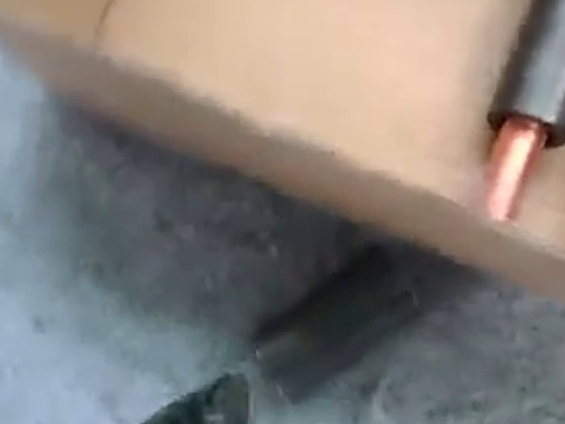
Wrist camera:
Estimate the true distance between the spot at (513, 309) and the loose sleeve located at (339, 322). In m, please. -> Just about 0.040 m.
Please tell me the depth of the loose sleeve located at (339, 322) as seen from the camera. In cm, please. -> 16.6 cm, roughly.
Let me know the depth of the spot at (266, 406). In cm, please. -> Depth: 16.9 cm.
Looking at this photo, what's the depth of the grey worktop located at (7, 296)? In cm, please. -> The depth is 18.2 cm.
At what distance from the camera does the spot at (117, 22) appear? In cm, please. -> Approximately 18.1 cm.
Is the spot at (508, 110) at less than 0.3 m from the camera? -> Yes.
